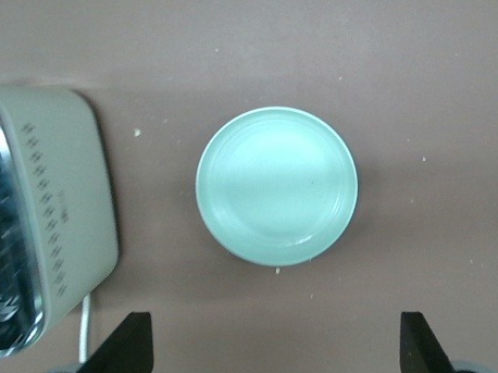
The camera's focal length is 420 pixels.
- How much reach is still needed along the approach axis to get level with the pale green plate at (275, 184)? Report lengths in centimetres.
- 37.1 cm
